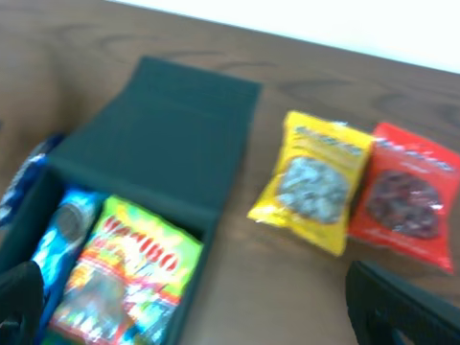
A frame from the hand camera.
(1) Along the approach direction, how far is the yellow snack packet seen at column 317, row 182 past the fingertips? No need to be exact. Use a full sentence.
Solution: The forward offset of the yellow snack packet seen at column 317, row 182 from the gripper's fingertips along the approach axis is 26 cm.
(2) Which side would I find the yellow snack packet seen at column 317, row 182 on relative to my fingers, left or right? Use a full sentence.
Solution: To bring the tool in line with the yellow snack packet seen at column 317, row 182, nudge it right.
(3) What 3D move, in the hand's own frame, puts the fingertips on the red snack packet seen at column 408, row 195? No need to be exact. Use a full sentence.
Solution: In the gripper's own frame, the offset from the fingertips to the red snack packet seen at column 408, row 195 is 25 cm right, 10 cm down and 24 cm forward.
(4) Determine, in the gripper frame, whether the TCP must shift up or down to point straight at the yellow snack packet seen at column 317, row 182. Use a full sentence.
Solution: In the gripper's frame, pointing straight at the yellow snack packet seen at column 317, row 182 requires the gripper to move down.
